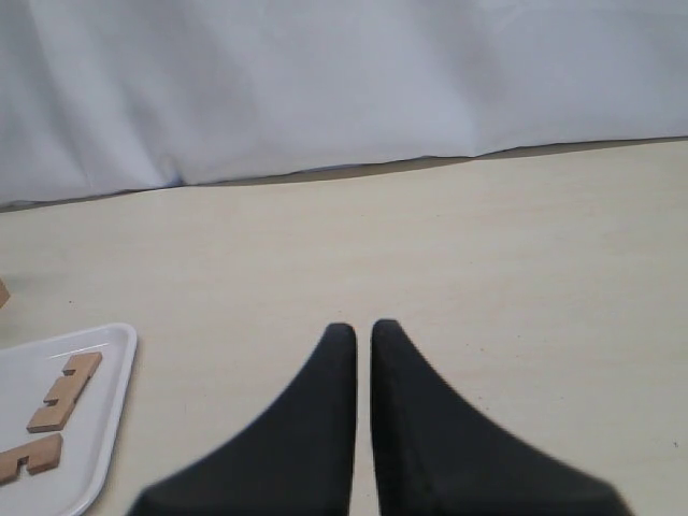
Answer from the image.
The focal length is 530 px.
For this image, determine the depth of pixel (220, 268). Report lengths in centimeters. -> 52
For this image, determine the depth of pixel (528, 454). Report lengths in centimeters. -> 6
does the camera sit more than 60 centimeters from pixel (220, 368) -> No
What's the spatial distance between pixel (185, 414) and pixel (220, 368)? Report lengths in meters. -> 0.04
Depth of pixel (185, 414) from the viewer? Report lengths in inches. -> 14
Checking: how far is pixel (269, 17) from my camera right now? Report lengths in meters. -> 0.59
